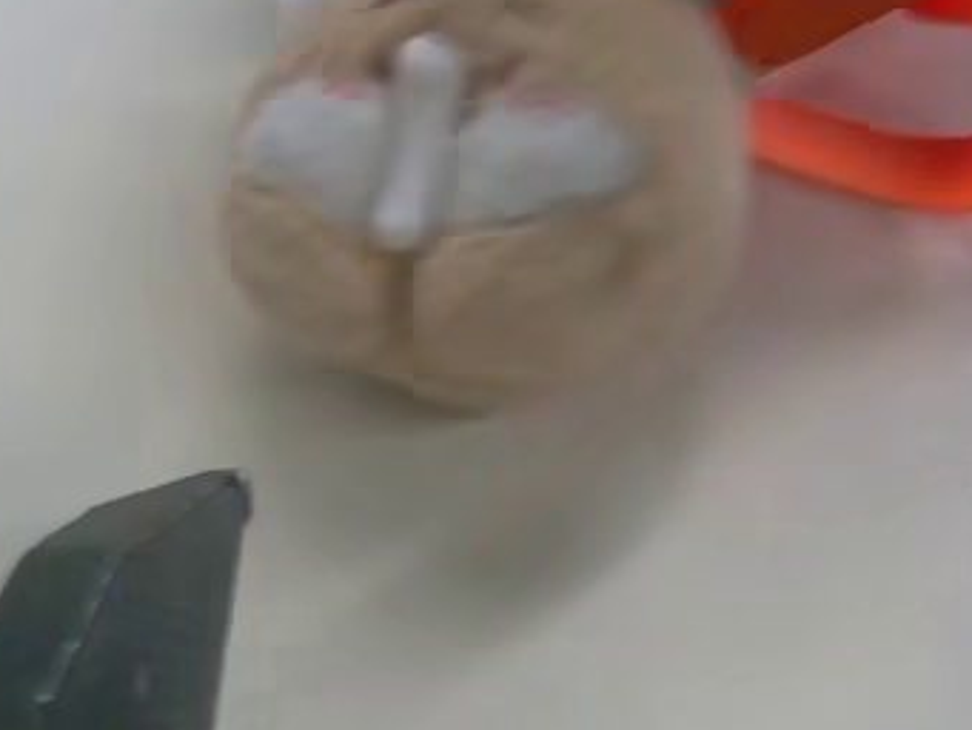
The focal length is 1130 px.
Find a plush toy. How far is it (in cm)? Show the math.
Pixel: (488, 198)
Edges: (232, 189), (743, 102)
Span in pixels = √((743 − 232)² + (189 − 102)²) = 518 px
Physical span ≈ 6.4 cm
Depth = focal length × physical span ÷ span in pixels = 1130 × 6.4 ÷ 518 = 14.0 cm
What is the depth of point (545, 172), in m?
0.129
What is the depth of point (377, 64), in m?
0.135
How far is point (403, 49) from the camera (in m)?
0.132
